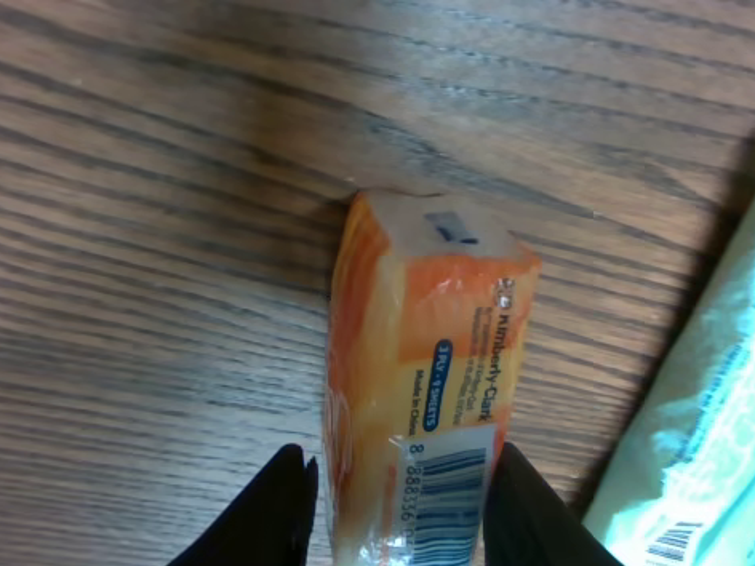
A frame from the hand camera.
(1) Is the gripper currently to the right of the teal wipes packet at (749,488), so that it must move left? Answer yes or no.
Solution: No
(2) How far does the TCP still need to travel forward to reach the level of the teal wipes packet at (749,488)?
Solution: 1.0 inches from the fingertips.
